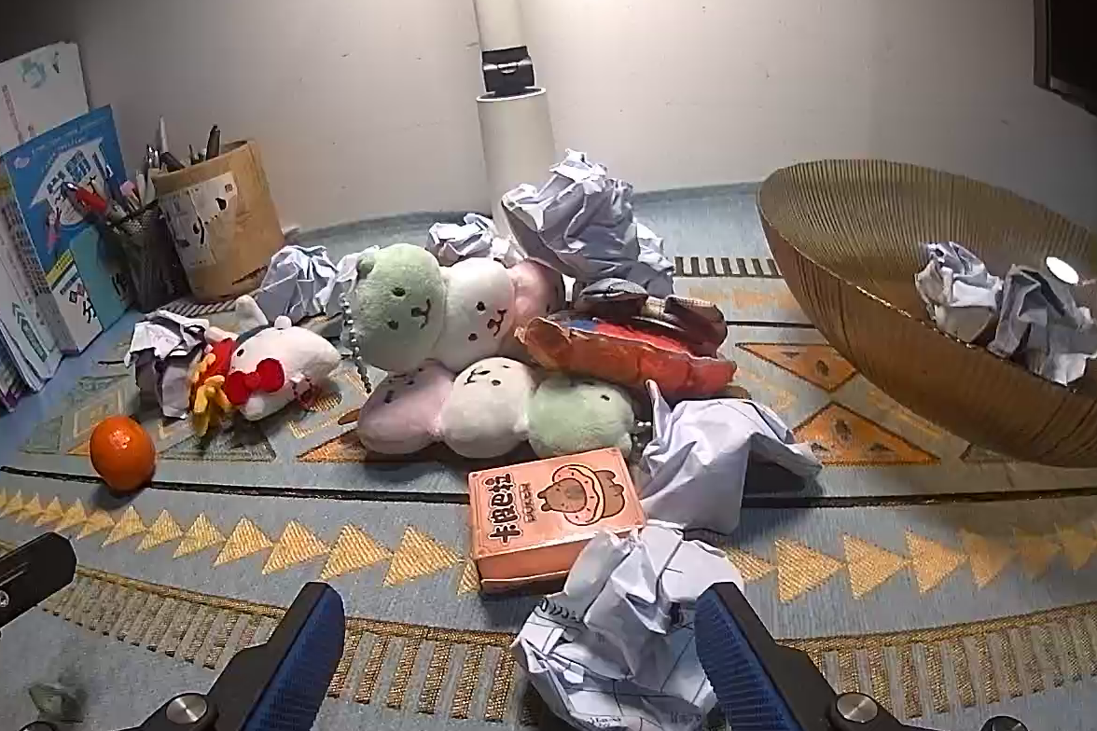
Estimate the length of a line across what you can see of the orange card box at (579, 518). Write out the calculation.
Real span: about 5.6 cm
Opposite edges: (470, 538), (641, 508)
Span in pixels = sqrt((641 - 470)^2 + (538 - 508)^2) = 174 px
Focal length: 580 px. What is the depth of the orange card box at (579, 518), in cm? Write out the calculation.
Depth = focal length * real span / span in pixels = 580 * 5.6 / 174 = 18.7 cm
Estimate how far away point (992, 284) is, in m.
0.221
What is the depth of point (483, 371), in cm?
23.3
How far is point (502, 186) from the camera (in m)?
0.354
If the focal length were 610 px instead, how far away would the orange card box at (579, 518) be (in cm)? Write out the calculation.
Depth = focal length * real span / span in pixels = 610 * 5.6 / 174 = 19.6 cm
